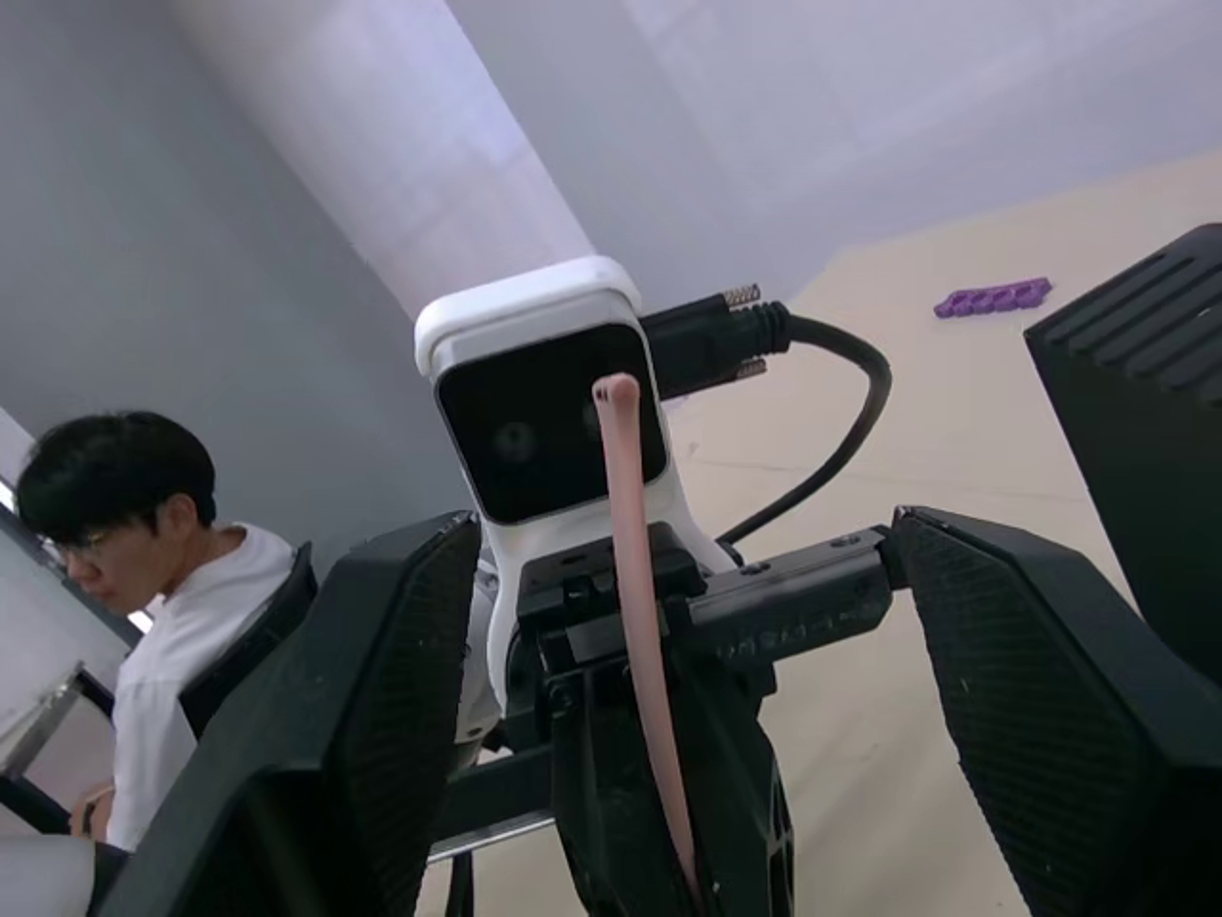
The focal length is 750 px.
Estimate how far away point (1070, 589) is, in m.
0.070
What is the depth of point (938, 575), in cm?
9.0
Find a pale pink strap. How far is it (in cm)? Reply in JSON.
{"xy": [617, 392], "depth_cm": 9.3}
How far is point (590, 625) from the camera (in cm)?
14.3
